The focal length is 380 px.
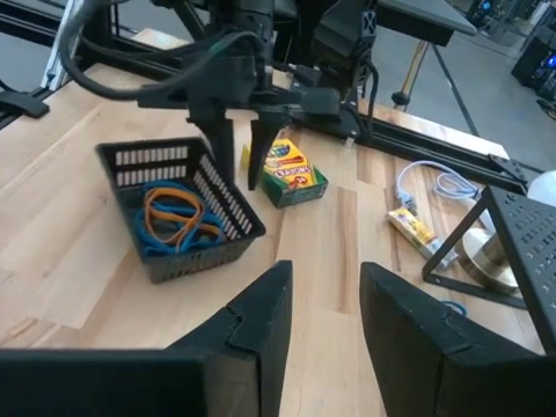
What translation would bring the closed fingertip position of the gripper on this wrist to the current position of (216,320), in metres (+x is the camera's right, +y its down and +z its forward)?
(-0.028, 0.001, -0.039)

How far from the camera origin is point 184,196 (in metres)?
0.404

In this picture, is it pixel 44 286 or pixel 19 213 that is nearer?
pixel 44 286

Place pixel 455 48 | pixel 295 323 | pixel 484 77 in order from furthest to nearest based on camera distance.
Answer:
1. pixel 455 48
2. pixel 484 77
3. pixel 295 323

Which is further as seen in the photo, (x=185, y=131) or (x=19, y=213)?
(x=185, y=131)

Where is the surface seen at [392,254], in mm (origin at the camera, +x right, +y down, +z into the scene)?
(139, 55, 448)

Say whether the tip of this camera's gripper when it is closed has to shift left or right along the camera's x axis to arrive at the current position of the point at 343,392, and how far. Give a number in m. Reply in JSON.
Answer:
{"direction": "right", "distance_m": 0.039}

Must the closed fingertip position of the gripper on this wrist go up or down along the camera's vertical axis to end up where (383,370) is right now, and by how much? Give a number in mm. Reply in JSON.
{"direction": "down", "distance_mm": 18}

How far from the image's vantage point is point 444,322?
0.219ft

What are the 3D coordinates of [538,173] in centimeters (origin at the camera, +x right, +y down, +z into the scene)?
(192.7, -26.3, 266.1)

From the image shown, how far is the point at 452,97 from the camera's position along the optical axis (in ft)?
10.967

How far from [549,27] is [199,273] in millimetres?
4970

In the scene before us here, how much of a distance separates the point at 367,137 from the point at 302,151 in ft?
0.390

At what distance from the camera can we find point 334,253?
426 mm

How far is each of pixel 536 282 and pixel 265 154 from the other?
0.242 m

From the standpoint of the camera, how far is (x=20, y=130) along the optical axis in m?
0.444

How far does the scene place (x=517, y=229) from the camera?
0.989 ft

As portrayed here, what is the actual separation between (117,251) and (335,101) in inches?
9.60

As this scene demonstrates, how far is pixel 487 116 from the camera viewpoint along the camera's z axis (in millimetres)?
3232

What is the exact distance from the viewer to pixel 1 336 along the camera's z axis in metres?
0.283

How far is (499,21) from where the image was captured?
181.53 inches

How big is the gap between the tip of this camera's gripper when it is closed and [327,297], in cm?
28.2

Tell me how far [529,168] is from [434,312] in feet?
10.584

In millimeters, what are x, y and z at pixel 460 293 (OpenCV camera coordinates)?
(214, 100, 428)

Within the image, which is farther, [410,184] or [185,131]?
[410,184]

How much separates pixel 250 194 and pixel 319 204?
8.9 cm

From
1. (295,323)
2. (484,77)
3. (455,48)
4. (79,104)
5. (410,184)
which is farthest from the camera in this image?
(455,48)
